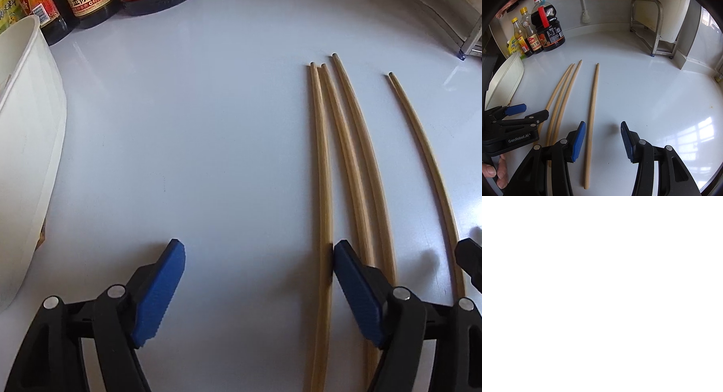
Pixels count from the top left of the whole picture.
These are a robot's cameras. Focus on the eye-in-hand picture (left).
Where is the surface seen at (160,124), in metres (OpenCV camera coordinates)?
(-0.053, -0.046, 0.150)

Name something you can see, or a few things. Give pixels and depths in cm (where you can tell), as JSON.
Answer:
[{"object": "white counter", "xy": [200, 135], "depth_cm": 14.5}, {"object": "white tray", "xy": [25, 159]}]

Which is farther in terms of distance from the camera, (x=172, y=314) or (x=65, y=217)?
(x=65, y=217)

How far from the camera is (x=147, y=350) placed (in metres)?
0.11

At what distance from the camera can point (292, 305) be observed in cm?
11.2

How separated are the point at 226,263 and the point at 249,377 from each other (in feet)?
0.21

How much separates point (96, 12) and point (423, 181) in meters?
0.36

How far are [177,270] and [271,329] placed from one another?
0.178ft

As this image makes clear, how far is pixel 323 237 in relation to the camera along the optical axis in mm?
121

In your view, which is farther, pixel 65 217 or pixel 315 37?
pixel 315 37

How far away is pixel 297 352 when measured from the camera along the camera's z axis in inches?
4.10

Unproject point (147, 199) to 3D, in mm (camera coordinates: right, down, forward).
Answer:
(-53, 3, 134)

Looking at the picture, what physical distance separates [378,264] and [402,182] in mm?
54

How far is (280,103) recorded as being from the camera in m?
0.15

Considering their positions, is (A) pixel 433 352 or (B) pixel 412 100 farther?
(B) pixel 412 100

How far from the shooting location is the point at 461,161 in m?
0.13

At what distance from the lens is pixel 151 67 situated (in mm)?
169

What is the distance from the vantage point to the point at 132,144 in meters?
0.15
